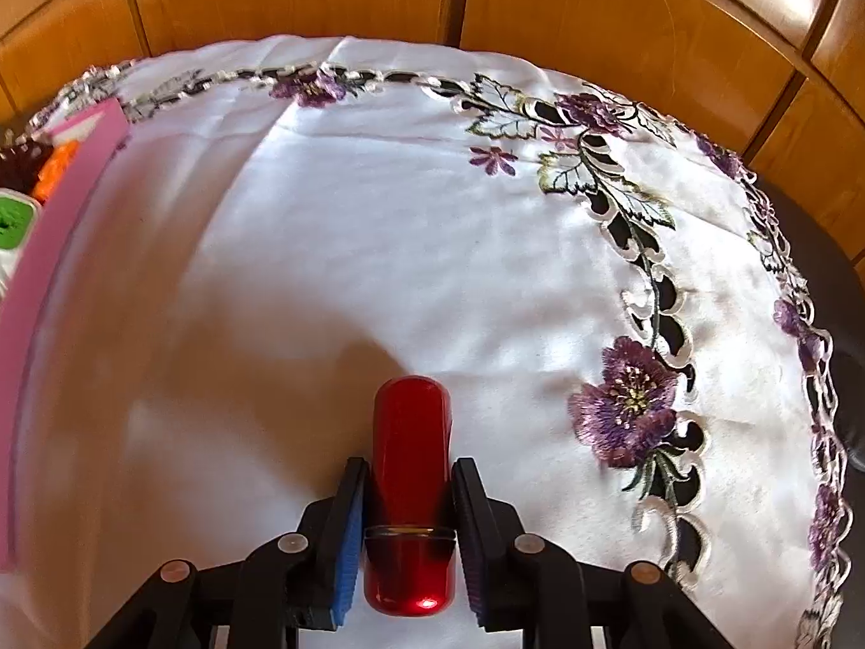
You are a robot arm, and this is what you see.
1. In the real world, how wide is the red tube located at (412, 481)? Reply in plain English.
The red tube located at (412, 481) is roughly 21 mm across.
2. Tell me: the red tube located at (412, 481) or the white cloth located at (355, 226), which is nearer the camera? Reply in plain English.
Between the red tube located at (412, 481) and the white cloth located at (355, 226), the lens is nearest to the red tube.
3. How distant is the red tube located at (412, 481) from the white cloth located at (355, 226)? Reply in plain English.
distance from the white cloth located at (355, 226) to the red tube located at (412, 481) is roughly 118 mm
